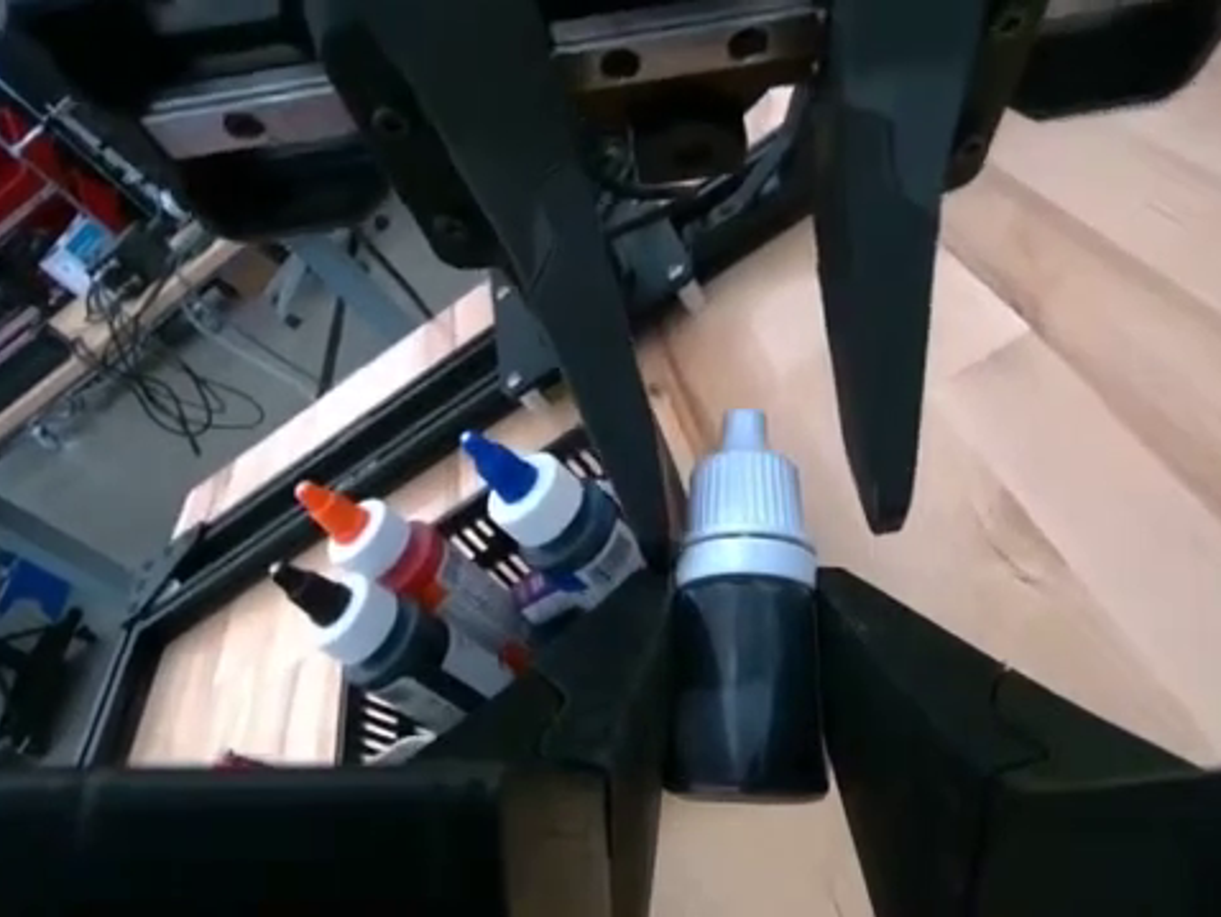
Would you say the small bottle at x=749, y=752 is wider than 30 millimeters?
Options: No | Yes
No
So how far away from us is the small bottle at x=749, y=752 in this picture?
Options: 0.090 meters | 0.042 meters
0.090 meters
